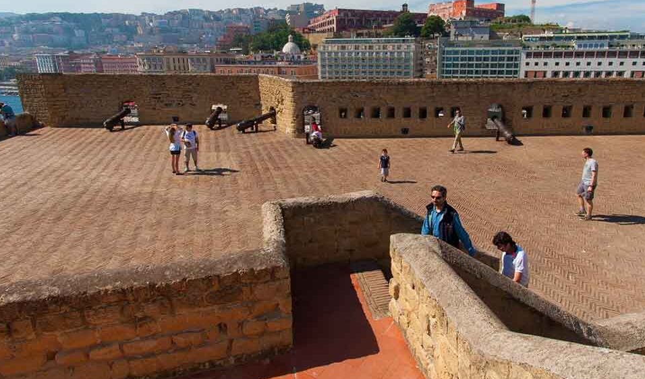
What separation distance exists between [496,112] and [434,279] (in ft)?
54.0

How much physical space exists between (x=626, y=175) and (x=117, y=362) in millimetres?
14255

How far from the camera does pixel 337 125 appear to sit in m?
17.6

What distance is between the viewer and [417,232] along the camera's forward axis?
564 cm

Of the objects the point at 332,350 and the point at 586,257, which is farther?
the point at 586,257

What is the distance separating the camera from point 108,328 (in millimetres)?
3437

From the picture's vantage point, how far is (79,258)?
6572 millimetres

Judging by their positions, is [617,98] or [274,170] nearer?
[274,170]

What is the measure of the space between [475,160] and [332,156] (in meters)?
4.93

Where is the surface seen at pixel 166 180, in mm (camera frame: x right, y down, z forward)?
(-3987, -240, 11025)

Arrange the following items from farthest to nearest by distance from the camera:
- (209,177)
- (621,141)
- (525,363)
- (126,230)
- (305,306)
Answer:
(621,141)
(209,177)
(126,230)
(305,306)
(525,363)

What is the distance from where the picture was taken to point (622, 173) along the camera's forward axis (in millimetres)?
12549

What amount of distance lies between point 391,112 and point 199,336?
15.2 meters

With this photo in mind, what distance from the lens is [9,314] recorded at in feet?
10.6

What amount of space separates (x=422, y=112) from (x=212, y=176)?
9849 millimetres

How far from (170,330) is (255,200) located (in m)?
5.84

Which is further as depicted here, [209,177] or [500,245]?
[209,177]

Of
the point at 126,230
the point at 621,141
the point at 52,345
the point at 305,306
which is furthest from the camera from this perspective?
the point at 621,141

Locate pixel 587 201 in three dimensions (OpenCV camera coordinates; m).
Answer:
(6.03, 0.28, 9.25)

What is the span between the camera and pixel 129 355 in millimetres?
3545

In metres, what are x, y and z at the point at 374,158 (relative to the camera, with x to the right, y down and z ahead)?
(1.81, -1.07, 14.53)

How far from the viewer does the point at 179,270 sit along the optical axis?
358 cm

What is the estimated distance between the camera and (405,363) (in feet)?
12.1
